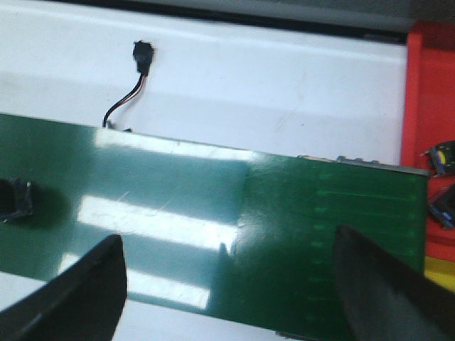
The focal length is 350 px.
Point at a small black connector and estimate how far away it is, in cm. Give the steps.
Position in the image: (143, 52)
Opposite edges: (139, 72), (145, 43)
Apparent span = sqrt((145 - 139)^2 + (72 - 43)^2) = 30 px
True span ≈ 3.5 cm
Depth = focal length * true span / apparent span = 350 * 3.5 / 30 = 40.8 cm
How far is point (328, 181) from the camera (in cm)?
30.3
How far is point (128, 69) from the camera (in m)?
0.424
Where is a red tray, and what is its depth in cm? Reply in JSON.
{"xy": [429, 124], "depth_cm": 37.4}
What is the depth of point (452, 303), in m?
0.071
